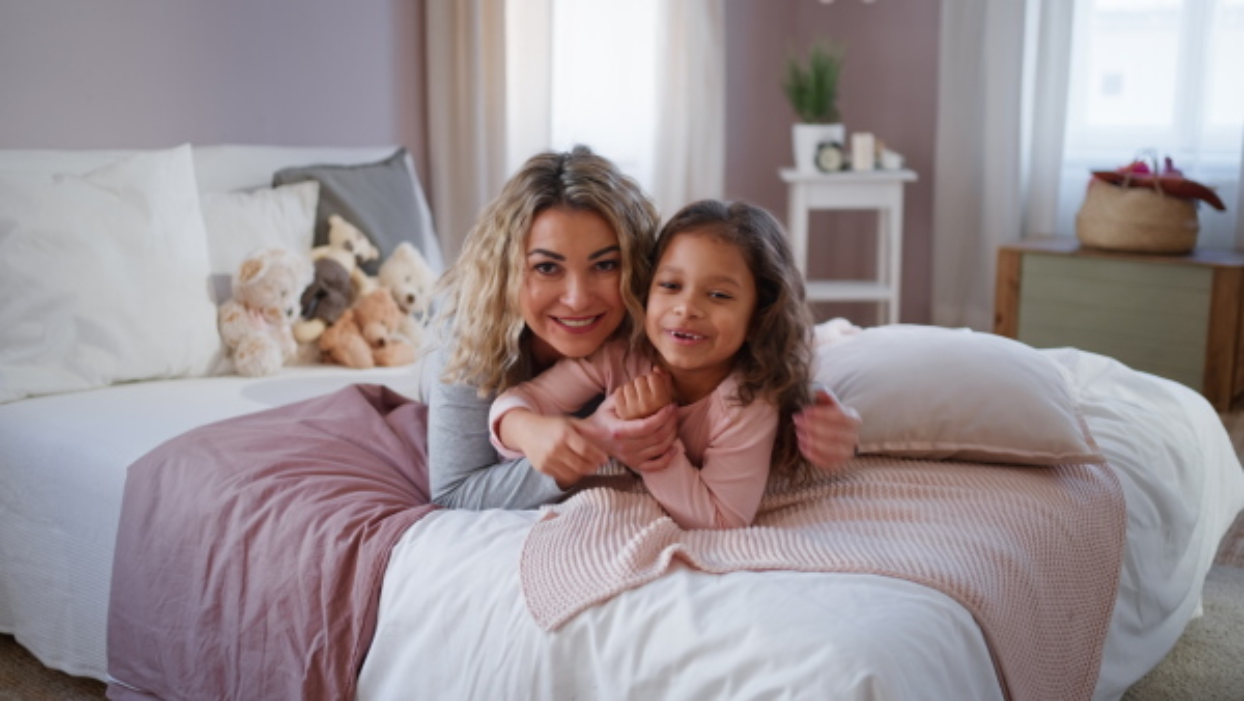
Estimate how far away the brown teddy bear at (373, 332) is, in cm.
257.6
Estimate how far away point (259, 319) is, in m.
2.42
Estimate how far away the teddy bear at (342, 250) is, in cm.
268.9
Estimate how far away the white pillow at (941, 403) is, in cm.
172.3
